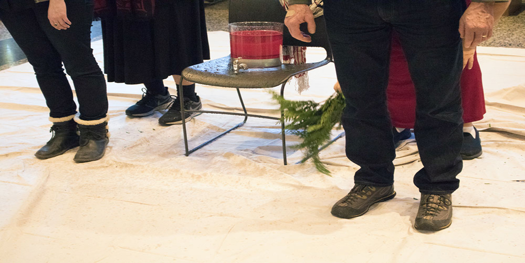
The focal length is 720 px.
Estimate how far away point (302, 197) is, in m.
2.93
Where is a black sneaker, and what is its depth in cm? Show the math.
Pixel: (361, 200)
Edges: (331, 212), (393, 187)
Size in the image = sqrt((393 - 331)^2 + (212 - 187)^2) = 67 px
True size ≈ 25.5 cm
Distance = focal length * true size / size in the image = 720 * 25.5 / 67 = 274.0 cm
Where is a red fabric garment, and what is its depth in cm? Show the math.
Pixel: (408, 94)
Edges: (388, 85), (484, 97)
Size in the image = sqrt((484 - 388)^2 + (97 - 85)^2) = 97 px
True size ≈ 42.0 cm
Distance = focal length * true size / size in the image = 720 * 42.0 / 97 = 311.8 cm
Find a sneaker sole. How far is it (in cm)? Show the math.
Pixel: (368, 208)
Edges: (335, 216), (395, 193)
Size in the image = sqrt((395 - 335)^2 + (216 - 193)^2) = 64 px
True size ≈ 25.5 cm
Distance = focal length * true size / size in the image = 720 * 25.5 / 64 = 286.9 cm
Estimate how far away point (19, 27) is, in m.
3.18
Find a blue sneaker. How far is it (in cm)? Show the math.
Pixel: (149, 104)
Edges: (126, 113), (171, 95)
Size in the image = sqrt((171 - 126)^2 + (113 - 95)^2) = 48 px
True size ≈ 27.1 cm
Distance = focal length * true size / size in the image = 720 * 27.1 / 48 = 406.5 cm
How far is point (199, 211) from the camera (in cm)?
286.7
